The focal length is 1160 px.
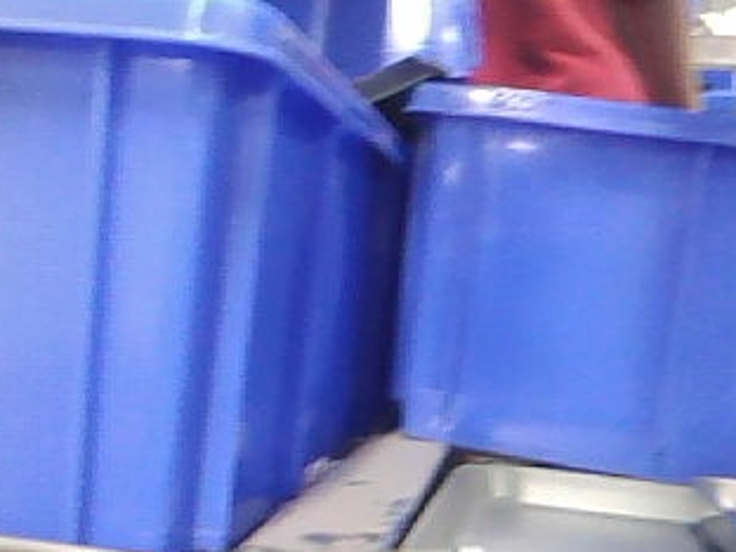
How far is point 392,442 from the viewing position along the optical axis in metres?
0.549

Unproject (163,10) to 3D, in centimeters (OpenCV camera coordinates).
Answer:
(-5.3, -6.9, 30.0)

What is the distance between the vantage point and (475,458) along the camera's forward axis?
0.571 m

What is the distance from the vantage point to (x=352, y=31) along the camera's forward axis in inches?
32.04

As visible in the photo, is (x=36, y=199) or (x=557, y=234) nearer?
(x=36, y=199)

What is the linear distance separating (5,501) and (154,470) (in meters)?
0.043

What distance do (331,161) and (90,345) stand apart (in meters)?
0.144

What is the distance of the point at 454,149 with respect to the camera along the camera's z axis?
564mm

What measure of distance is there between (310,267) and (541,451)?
0.197 meters

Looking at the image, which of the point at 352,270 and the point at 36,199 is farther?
the point at 352,270

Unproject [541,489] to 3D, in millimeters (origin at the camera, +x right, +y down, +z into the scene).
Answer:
(80, 100, 547)

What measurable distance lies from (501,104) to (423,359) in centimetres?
12.8

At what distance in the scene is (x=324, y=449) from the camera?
1.550 feet

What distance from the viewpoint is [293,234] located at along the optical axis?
380 mm

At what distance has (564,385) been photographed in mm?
561

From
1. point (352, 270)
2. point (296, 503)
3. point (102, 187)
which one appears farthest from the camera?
point (352, 270)

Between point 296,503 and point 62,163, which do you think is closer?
point 62,163

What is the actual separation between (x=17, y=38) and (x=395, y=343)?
324 mm

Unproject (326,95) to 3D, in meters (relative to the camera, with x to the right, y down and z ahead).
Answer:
(-0.014, -0.060, 0.386)

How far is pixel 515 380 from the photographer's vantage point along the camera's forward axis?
1.849ft

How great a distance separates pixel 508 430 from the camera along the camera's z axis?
56.5 centimetres

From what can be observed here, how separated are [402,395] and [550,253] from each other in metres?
0.101

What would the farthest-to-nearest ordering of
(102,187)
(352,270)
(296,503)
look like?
(352,270) > (296,503) > (102,187)
